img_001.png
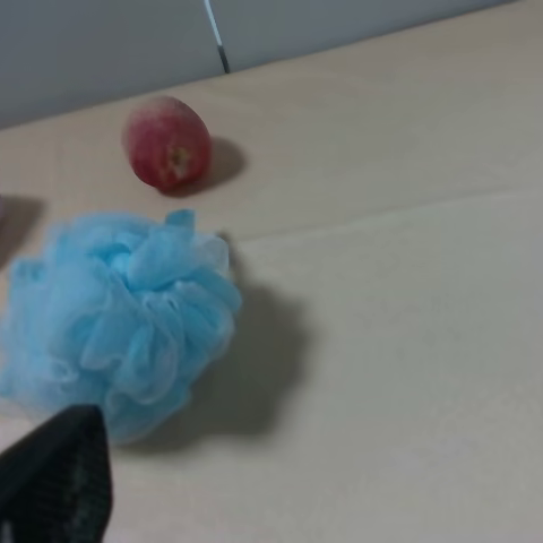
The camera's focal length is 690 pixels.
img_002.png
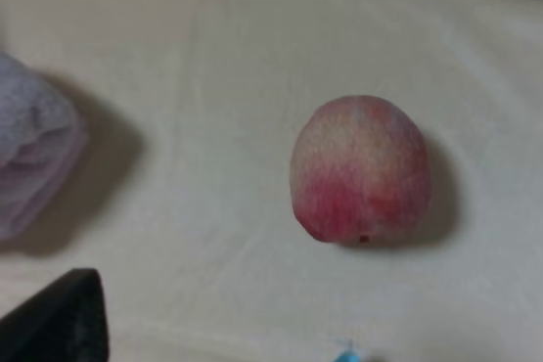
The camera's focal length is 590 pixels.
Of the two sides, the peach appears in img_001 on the left.
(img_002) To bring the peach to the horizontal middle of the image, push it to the left.
